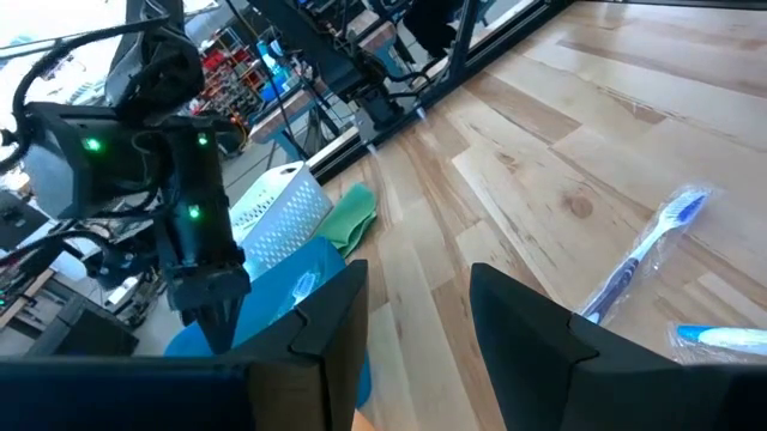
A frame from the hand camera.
hand lateral shift for the blue toothbrush near column 680, row 211 (cm; use signs: + is left) = -19.2
L/R of the handle near column 618, row 281 w.r.t. gripper = right
approach-axis distance from the jaw tips to the blue toothbrush near column 680, row 211 (cm) = 15.6
the handle near column 618, row 281 offset from the gripper tips along pointing direction (cm) = 13.4
